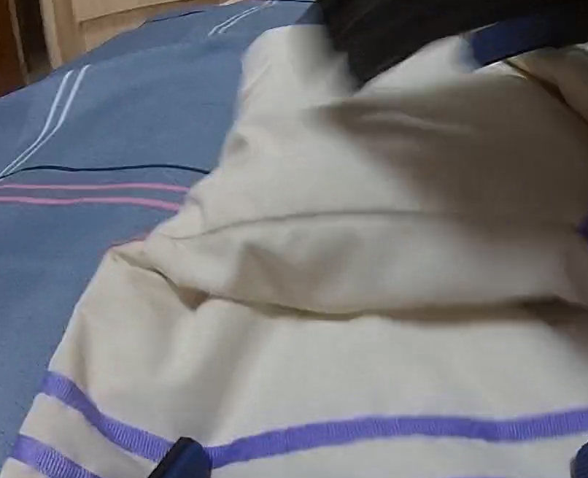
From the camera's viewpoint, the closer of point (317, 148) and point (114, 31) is point (317, 148).
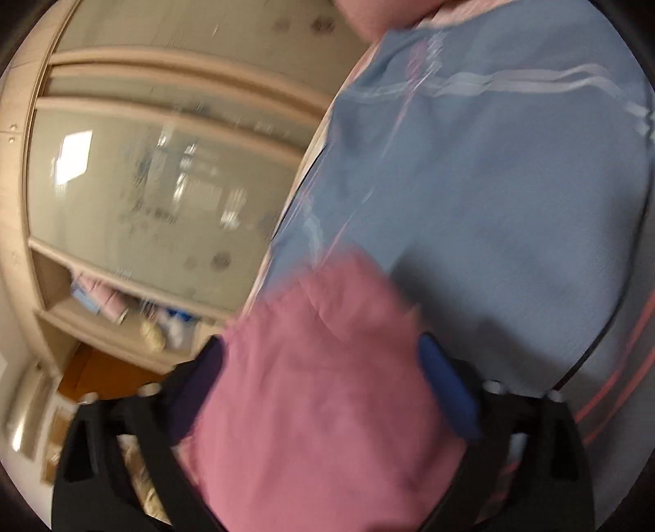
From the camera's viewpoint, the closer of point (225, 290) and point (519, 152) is point (519, 152).
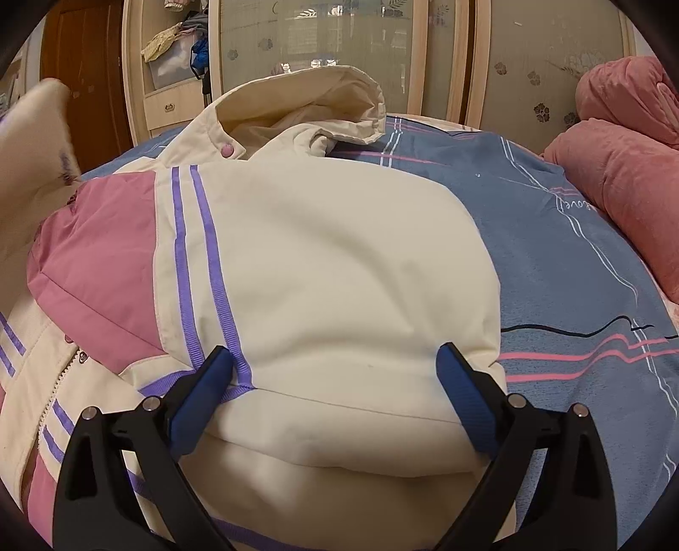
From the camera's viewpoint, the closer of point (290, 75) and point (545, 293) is point (545, 293).
